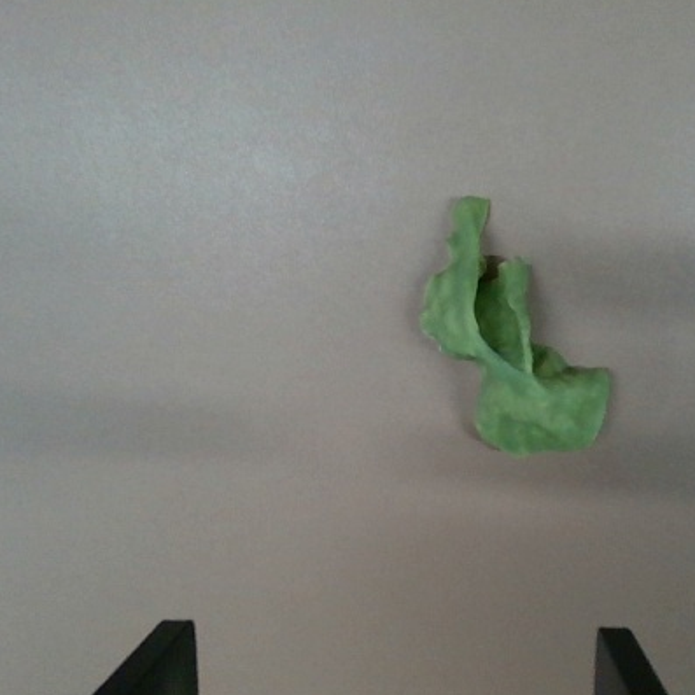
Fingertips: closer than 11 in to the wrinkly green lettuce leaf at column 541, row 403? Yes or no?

yes

